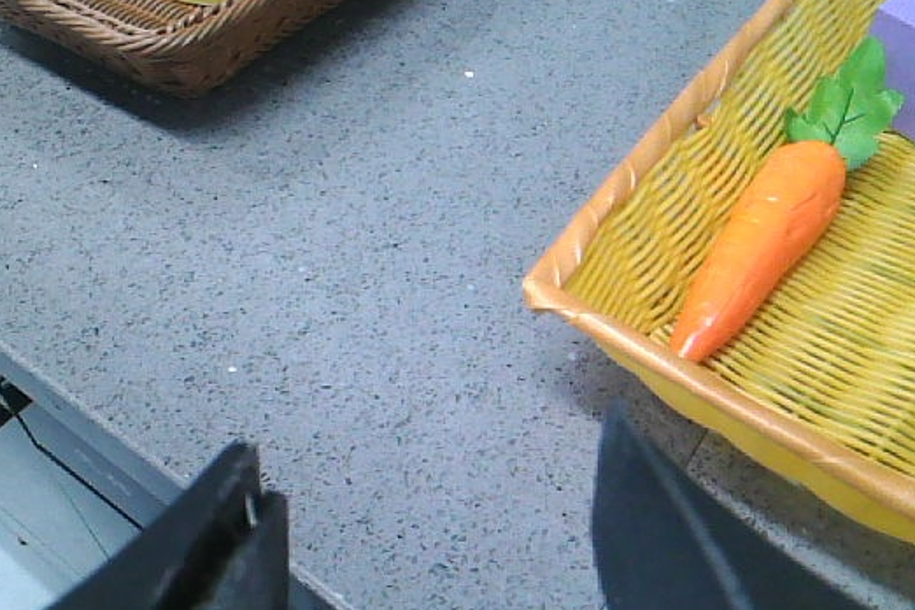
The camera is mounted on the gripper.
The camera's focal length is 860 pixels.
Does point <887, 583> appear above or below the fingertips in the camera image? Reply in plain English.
In the camera image, point <887, 583> is below the fingertips.

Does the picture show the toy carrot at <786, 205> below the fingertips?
No.

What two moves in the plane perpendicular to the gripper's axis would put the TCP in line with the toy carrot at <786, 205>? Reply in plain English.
Move the gripper 0.155 m to the right and 0.038 m down.

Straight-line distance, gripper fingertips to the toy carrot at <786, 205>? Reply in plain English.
About 0.308 m.

